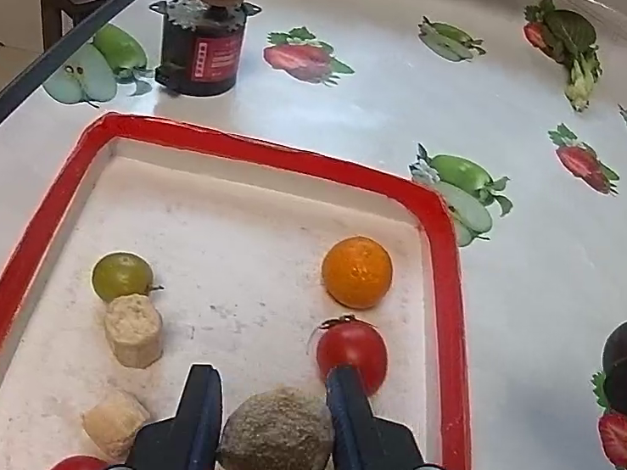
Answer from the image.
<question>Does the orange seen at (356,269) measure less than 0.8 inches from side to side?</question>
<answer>No</answer>
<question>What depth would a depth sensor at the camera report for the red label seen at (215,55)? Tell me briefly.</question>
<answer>From the viewpoint of this photo, the red label seen at (215,55) is 13.3 inches away.</answer>
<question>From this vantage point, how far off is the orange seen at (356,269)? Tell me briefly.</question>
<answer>Measured from the camera, the orange seen at (356,269) is 9.8 inches away.</answer>
